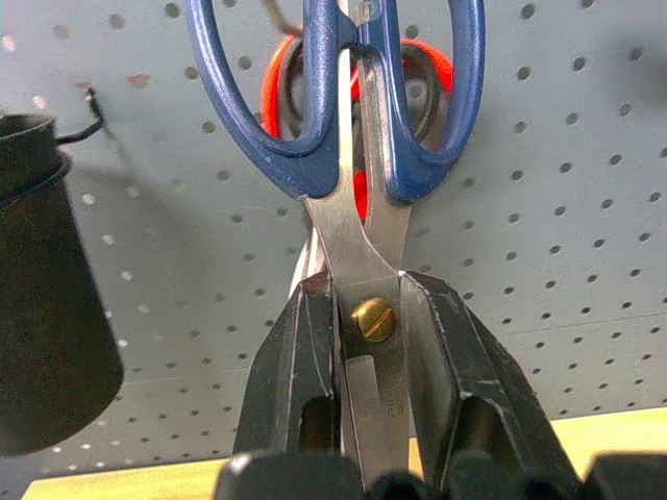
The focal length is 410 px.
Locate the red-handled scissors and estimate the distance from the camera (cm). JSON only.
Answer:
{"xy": [423, 72], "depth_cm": 17.7}

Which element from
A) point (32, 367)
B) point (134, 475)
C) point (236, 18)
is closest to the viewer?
point (32, 367)

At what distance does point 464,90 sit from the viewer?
106mm

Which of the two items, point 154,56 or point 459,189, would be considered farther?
point 459,189

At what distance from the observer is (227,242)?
22.5cm

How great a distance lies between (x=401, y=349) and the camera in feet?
0.32

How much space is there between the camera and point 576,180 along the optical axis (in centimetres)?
20.8

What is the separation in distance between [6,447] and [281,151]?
0.17 m

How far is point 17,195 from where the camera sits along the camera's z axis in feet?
0.41

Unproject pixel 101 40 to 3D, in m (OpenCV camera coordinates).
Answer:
(-0.100, -0.092, 0.175)

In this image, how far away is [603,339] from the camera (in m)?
0.26

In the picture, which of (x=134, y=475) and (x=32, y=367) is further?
(x=134, y=475)

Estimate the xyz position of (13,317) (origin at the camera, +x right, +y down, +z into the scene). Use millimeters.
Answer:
(-109, 22, 137)

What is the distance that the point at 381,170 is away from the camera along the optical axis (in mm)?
95

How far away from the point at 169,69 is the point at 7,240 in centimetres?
9.9

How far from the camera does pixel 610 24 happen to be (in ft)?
0.56

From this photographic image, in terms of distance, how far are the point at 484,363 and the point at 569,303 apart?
21.6 centimetres

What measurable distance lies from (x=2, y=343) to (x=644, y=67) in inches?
11.07
